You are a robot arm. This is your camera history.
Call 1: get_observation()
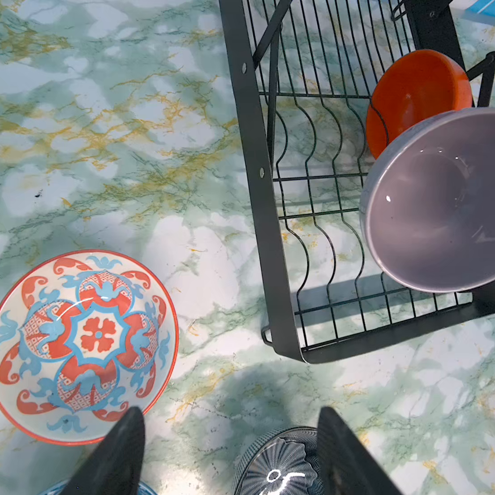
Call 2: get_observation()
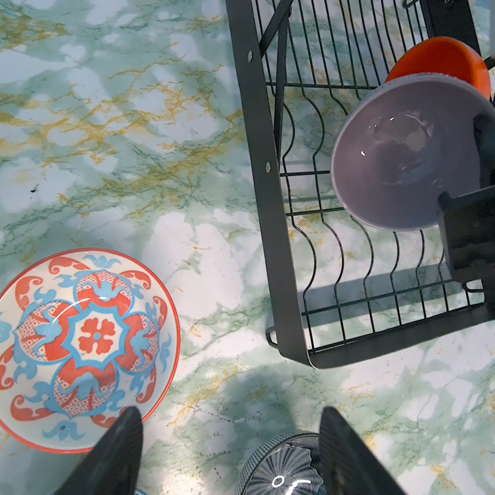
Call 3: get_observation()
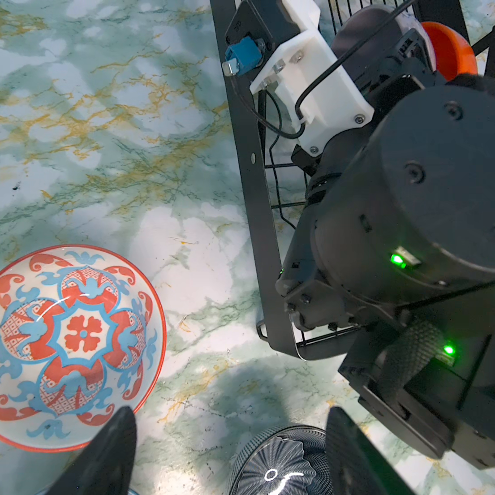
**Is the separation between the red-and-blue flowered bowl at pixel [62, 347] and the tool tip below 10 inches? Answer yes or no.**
Yes

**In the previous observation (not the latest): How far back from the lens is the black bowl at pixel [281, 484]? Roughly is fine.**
Roughly 11 inches

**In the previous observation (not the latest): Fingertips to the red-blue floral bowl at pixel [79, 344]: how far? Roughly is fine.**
Roughly 7 inches

